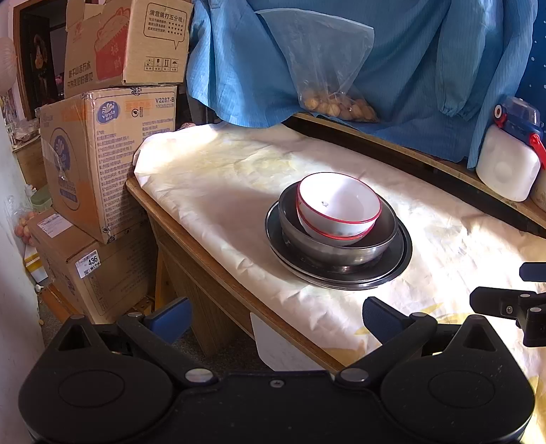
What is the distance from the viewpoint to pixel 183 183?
415 millimetres

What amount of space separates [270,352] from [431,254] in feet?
0.78

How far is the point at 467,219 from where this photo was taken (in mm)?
354

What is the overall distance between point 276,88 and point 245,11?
0.668 ft

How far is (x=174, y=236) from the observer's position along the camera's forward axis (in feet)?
1.06

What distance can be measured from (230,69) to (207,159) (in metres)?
0.20

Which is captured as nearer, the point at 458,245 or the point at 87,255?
the point at 458,245

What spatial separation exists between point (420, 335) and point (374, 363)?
23 millimetres

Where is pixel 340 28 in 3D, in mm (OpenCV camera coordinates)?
(108, -316, 333)

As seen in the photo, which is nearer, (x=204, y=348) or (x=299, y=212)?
(x=299, y=212)

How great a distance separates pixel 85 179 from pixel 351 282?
0.47m

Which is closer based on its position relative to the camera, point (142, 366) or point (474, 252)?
point (142, 366)

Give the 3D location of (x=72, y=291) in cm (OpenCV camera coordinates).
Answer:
(-45.8, 15.0, 45.5)

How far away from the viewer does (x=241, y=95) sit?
0.52 meters

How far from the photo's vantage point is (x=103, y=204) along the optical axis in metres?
0.41

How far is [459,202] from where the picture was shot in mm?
380

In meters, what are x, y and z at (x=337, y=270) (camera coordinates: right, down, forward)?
(0.059, 0.044, 0.236)

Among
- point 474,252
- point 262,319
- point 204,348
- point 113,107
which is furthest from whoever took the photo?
point 204,348

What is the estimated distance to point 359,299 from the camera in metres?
0.24

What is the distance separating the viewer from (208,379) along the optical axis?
56 millimetres

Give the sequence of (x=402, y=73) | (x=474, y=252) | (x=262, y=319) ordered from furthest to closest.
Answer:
1. (x=402, y=73)
2. (x=474, y=252)
3. (x=262, y=319)

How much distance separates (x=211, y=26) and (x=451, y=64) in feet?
1.51

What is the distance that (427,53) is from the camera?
0.36 m
